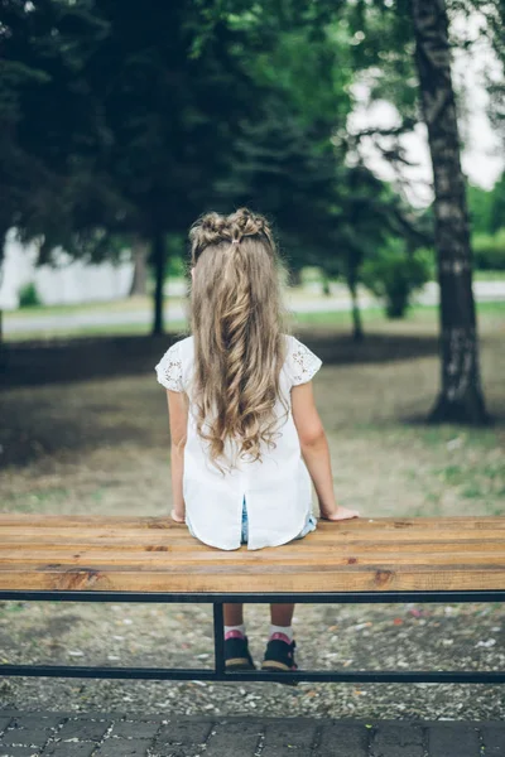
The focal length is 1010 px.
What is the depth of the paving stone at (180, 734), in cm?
325.0
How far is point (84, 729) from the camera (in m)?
3.26
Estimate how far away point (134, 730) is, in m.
3.26
